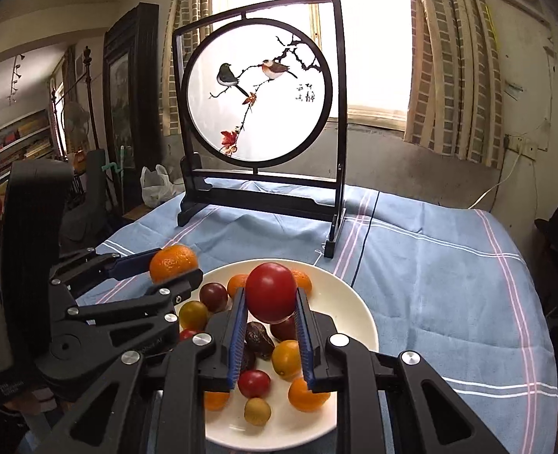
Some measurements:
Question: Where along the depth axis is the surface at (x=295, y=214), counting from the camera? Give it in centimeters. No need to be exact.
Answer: Around 47 cm.

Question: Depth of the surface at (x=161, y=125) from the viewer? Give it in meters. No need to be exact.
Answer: Around 1.07 m.

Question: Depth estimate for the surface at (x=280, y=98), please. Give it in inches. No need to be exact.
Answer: Around 15 in.

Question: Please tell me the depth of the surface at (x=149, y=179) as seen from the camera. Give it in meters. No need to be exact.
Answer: Around 1.21 m.

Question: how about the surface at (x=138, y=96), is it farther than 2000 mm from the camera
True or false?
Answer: False.

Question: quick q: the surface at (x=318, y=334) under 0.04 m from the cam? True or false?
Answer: False.

